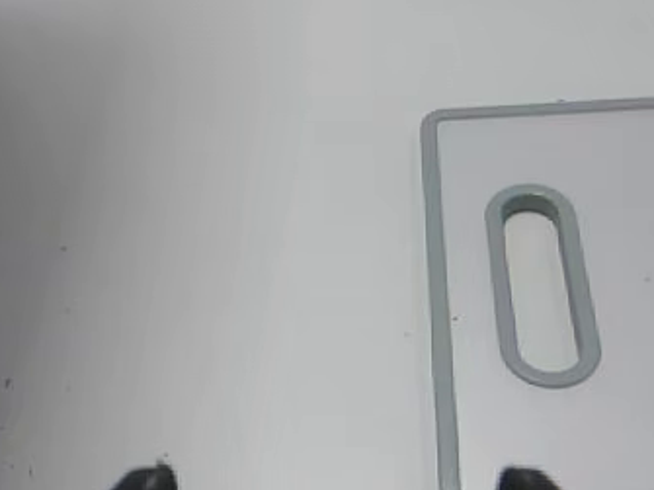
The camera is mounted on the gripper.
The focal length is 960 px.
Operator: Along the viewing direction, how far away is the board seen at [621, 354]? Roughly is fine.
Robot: Roughly 38 cm.
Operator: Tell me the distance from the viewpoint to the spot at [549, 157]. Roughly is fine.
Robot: Roughly 46 cm.
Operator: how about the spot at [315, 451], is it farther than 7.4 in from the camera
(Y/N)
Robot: Y.
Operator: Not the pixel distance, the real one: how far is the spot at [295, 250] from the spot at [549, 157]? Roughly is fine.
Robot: Roughly 13 cm.
